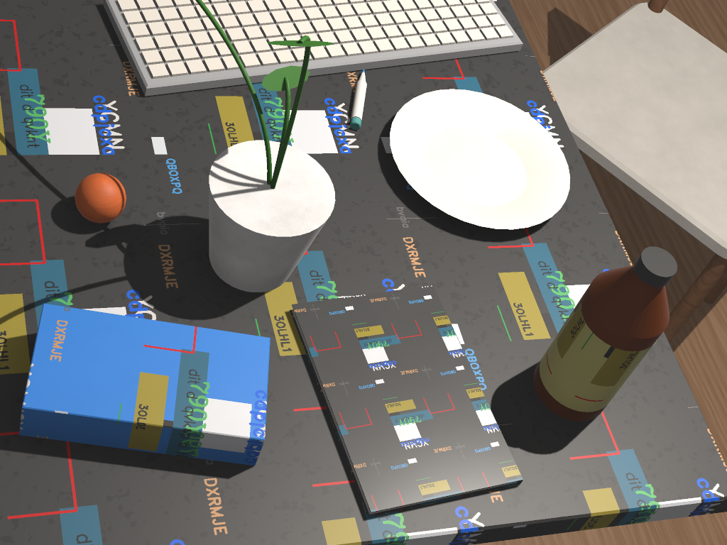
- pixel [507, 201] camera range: 1.20 metres
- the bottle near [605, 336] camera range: 0.98 metres
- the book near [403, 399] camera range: 1.02 metres
